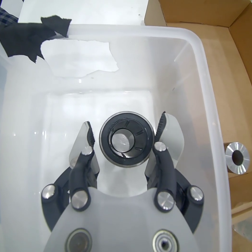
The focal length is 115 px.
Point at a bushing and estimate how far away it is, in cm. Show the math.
Location: (237, 158)
Edge pixels: (235, 141), (239, 174)
Apparent span = sqrt((239 - 235)**2 + (174 - 141)**2) = 33 px
Real span ~ 3.8 cm
Distance from the camera = focal length * real span / apparent span = 115 * 3.8 / 33 = 13.2 cm
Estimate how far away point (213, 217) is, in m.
0.080
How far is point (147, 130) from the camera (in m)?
0.104
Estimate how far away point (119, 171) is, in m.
0.161
